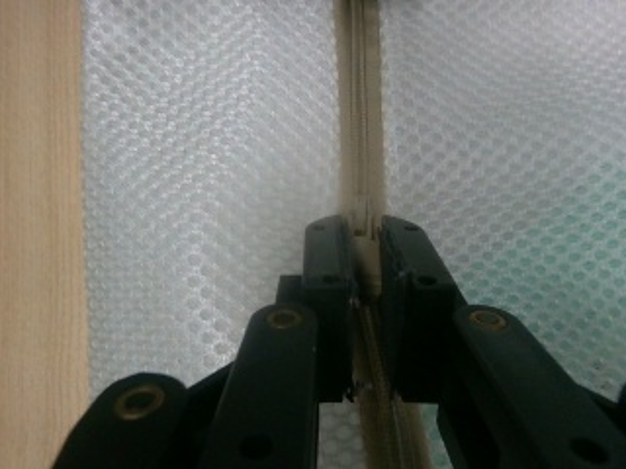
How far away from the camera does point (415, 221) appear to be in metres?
0.11

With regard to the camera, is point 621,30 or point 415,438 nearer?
point 415,438

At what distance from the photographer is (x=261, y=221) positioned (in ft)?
0.40

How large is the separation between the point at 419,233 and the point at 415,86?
0.06 metres

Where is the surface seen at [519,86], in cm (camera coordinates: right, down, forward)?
(6.2, -4.4, 12.6)

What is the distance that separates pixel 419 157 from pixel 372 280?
0.138 ft

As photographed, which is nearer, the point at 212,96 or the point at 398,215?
the point at 398,215

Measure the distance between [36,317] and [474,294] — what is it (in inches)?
5.39

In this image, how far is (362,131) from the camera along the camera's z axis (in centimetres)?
10.8

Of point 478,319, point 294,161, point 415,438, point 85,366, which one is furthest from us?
point 85,366

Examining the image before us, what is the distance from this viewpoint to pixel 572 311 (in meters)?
0.12

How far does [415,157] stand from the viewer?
0.373ft

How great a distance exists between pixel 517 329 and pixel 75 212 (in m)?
0.14

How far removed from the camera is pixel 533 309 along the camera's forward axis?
0.11 metres

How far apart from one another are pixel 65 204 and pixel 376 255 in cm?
10.8

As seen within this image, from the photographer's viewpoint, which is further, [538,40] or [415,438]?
[538,40]

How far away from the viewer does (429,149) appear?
125 mm

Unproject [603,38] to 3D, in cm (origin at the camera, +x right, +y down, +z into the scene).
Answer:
(8.7, -5.9, 12.5)

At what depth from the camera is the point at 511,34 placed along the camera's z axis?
0.13m

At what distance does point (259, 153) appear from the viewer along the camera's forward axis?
126mm

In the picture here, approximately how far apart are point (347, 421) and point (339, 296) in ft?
0.12

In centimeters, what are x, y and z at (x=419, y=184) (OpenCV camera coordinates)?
(2.9, -1.3, 11.4)

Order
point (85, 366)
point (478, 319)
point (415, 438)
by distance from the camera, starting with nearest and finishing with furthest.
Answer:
point (478, 319), point (415, 438), point (85, 366)
